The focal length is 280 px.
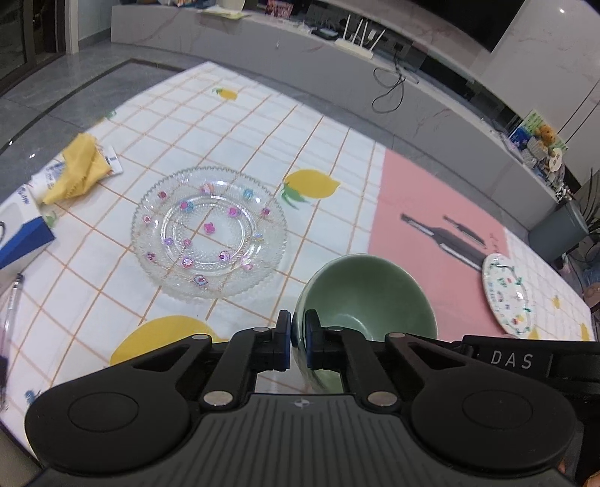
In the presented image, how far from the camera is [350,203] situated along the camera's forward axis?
0.332m

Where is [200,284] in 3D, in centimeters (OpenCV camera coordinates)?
(-8.5, 2.9, 22.6)

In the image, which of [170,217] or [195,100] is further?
[195,100]

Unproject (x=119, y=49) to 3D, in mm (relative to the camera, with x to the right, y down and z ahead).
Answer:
(-1158, -1288, 1149)

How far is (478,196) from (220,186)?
148.0cm

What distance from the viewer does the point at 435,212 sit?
0.383m

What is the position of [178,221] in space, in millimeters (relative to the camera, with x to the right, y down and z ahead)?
(-116, -27, 248)

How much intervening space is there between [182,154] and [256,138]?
0.102 meters

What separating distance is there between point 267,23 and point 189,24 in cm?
46.7

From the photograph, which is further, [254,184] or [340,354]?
[254,184]

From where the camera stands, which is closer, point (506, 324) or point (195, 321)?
point (195, 321)

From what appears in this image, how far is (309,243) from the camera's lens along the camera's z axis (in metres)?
0.284

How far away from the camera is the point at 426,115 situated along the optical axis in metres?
1.147

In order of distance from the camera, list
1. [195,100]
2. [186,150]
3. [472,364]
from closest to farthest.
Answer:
[472,364]
[186,150]
[195,100]

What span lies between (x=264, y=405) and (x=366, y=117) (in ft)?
4.704

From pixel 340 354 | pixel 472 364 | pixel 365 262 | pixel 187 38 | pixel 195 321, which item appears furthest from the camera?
pixel 187 38

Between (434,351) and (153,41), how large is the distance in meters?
1.945

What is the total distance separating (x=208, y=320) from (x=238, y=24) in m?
1.464

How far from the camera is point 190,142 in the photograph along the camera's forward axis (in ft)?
1.017

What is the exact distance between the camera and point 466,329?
28.8 cm

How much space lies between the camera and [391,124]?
4.105 feet

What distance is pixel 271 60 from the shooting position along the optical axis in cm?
116.3

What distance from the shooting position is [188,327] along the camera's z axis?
20.5 centimetres
